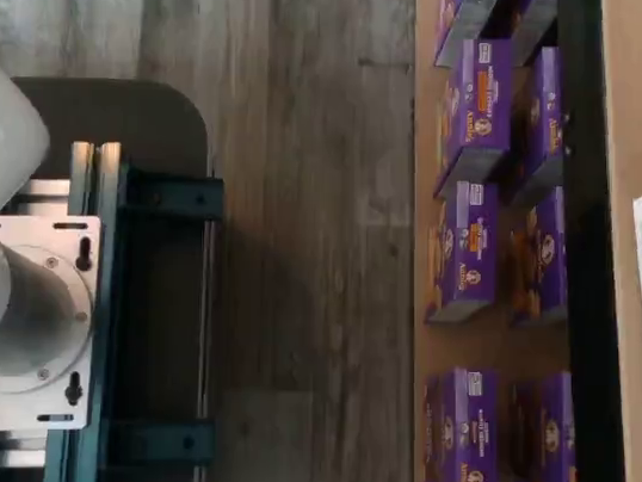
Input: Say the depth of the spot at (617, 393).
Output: The spot at (617, 393) sits about 34.1 centimetres away.
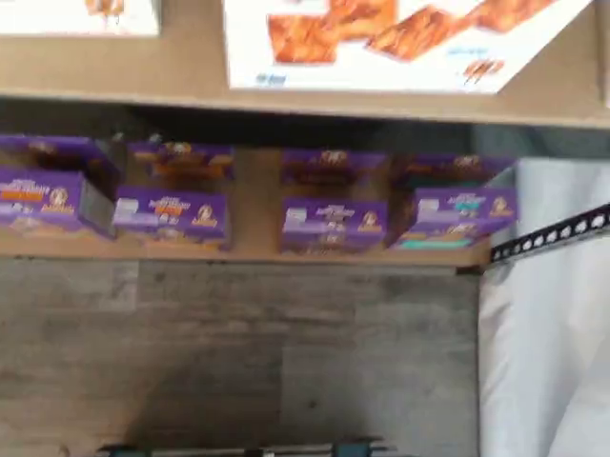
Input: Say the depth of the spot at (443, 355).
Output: The spot at (443, 355) sits about 101.8 centimetres away.
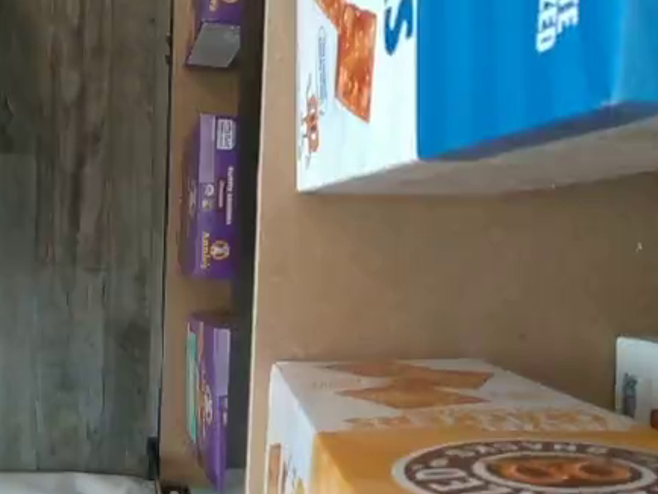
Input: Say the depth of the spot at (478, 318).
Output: The spot at (478, 318) sits about 33.4 centimetres away.
